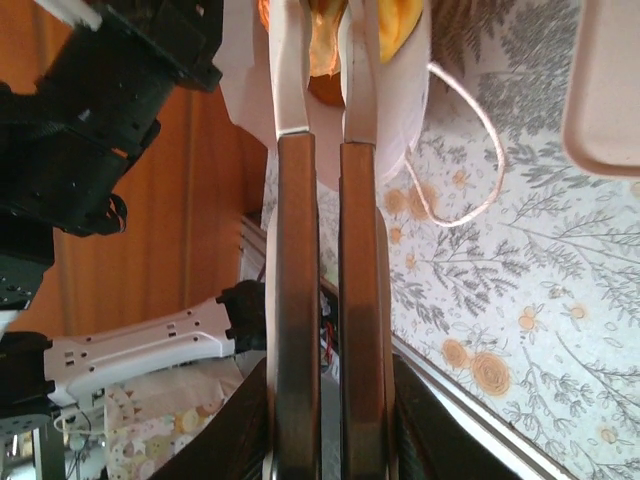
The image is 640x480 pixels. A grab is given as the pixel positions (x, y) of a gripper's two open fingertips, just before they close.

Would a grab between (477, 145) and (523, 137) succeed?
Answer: Yes

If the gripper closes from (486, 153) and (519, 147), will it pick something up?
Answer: Yes

